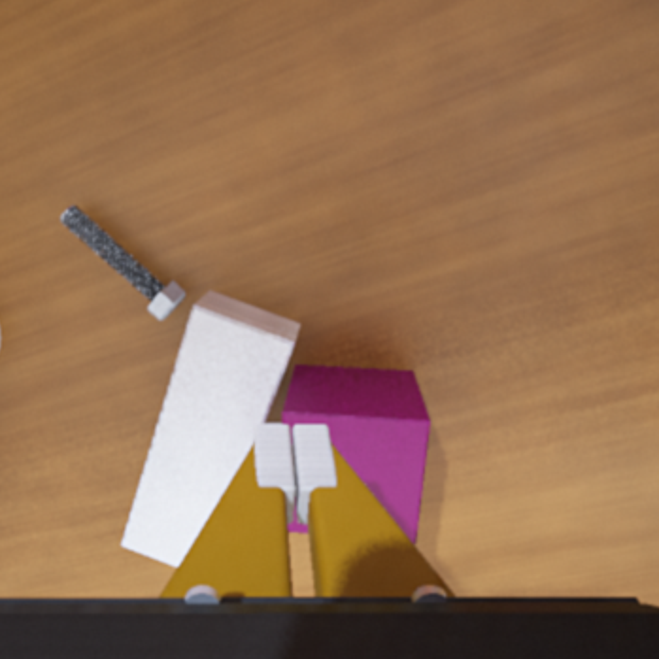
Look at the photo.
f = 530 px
- To aim at the bolt, where should the TCP go, across and up or down?
- Shift it 6.3 cm to the left and 0.8 cm up.
- fingertips—the block at 206,420 distance?
- Approximately 8.9 cm.
- Give the two-axis move, ignoring depth, that centers the gripper on the spot at 480,463.
- Roughly 9.2 cm to the right and 7.6 cm down.
- Gripper-to-spot at 650,544 alignment offset, please.
- 16.8 cm to the right and 10.8 cm down in the gripper frame.
- What left-right shift would put the TCP in line with the block at 369,431?
- From here, 3.1 cm to the right.
- How far is it, along the gripper's heading, from the fingertips to the block at 369,431?
- The block at 369,431 is 4.1 cm ahead.
- Forward distance along the approach axis, fingertips to the bolt?
- 10.6 cm or so.
